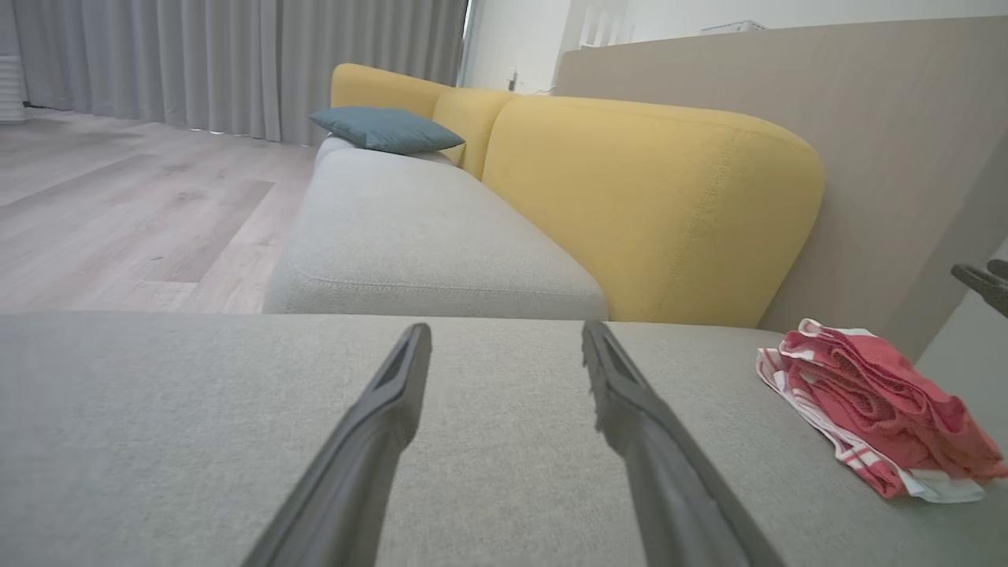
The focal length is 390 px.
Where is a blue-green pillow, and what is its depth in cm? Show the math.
Position in the image: (390, 131)
Endpoints: (310, 118), (463, 140)
Apparent span = √((463 - 310)² + (140 - 118)²) = 155 px
Physical span ≈ 65.9 cm
Distance = focal length · physical span / apparent span = 390 · 65.9 / 155 = 165.8 cm
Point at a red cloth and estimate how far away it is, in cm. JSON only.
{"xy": [880, 400], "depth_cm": 31.8}
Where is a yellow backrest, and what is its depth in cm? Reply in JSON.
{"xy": [670, 191], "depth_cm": 65.1}
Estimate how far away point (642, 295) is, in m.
0.71
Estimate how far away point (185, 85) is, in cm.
276.5
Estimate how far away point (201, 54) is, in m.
2.71
